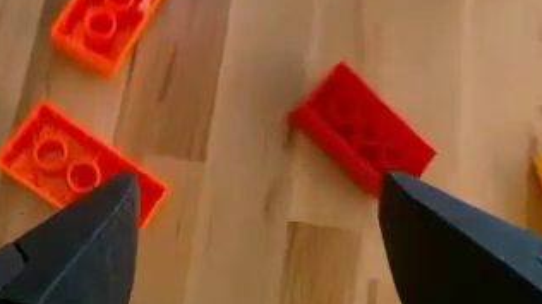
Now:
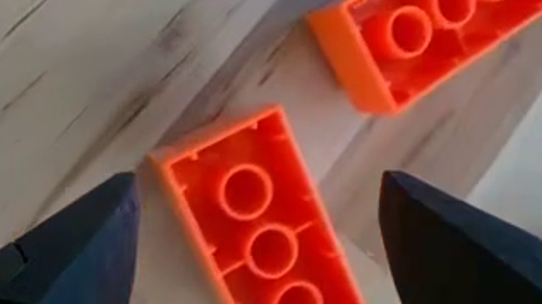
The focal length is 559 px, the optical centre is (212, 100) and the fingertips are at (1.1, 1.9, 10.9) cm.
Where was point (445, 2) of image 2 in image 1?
out of view
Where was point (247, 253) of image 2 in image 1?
[70, 183]
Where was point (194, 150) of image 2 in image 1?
[8, 145]
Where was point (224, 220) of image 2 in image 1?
[45, 172]
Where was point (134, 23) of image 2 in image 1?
out of view
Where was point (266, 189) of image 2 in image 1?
[63, 146]
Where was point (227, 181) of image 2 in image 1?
[37, 152]
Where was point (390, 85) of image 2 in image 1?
[108, 58]
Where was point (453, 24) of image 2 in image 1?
[126, 5]
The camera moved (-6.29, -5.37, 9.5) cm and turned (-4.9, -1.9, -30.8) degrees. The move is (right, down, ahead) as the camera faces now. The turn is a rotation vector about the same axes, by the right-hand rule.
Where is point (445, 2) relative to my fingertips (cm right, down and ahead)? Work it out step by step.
Same point in image 1: out of view, so can't triangulate
Depth: about 15.3 cm
Right of the camera = (x - centre x) * depth / focal length = (445 - 212) * 15.3 / 559 = 6.4 cm
Down from the camera = (y - centre y) * depth / focal length = (2 - 100) * 15.3 / 559 = -2.7 cm
From the fingertips = (right, down, depth) - fingertips = (6.4, -2.7, 15.3) - (1.1, 1.9, 10.9) = (5.3, -4.6, 4.4) cm
Between the fingers? no
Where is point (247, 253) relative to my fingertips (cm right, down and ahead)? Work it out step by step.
Same point in image 1: (70, 183)
Lens distortion: small
Without the rotation = (70, 183) rotated by (4.9, 1.9, 30.8) degrees = (79, 58)
Parallax in y = 58 - 253 = -195 px
Pixels from centre = 58 - 100 = -42 px
Depth = (focal length * move down - pixels from centre * move ahead) / parallax = (559 * (-5.37) - (-42) * 9.5) / (-195) = (-3001.83 - (-399)) / (-195) = -2602.83 / (-195) = 13.3 cm
Right of the camera = (x - centre x) * depth / focal length = (247 - 212) * 13.3 / 559 = 0.8 cm
Down from the camera = (y - centre y) * depth / focal length = (253 - 100) * 13.3 / 559 = 3.6 cm
From the fingertips = (right, down, depth) - fingertips = (0.8, 3.6, 13.3) - (1.1, 1.9, 10.9) = (-0.3, 1.7, 2.4) cm
Between the fingers? no
